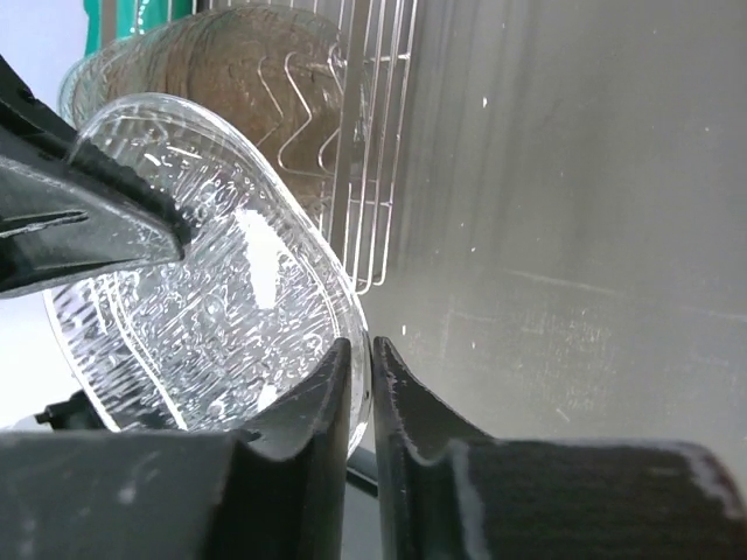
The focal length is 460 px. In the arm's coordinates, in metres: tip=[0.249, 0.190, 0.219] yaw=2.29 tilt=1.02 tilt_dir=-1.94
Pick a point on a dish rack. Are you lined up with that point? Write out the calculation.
Dish rack: pixel (377, 28)
Going straight down, the gripper lands at: (540, 310)
Offset right in the picture ≈ -0.132 m
Offset up in the picture ≈ 0.229 m
Picture right, in the arm's axes = (cos(yaw), sin(yaw)) = (cos(2.29), sin(2.29)) = (-0.659, 0.752)
Picture up, in the arm's axes = (-sin(yaw), cos(yaw)) = (-0.752, -0.659)
Move = offset right × picture right + offset up × picture up = -0.132 × (-0.659, 0.752) + 0.229 × (-0.752, -0.659) = (-0.085, -0.250) m
Target = tip + move = (0.249, 0.190) + (-0.085, -0.250) = (0.164, -0.060) m
Distance to move = √((-0.085)² + (-0.250)²) = 0.264 m
Lined up (within 0.02 m)? 0.264 ≥ 0.02, so no
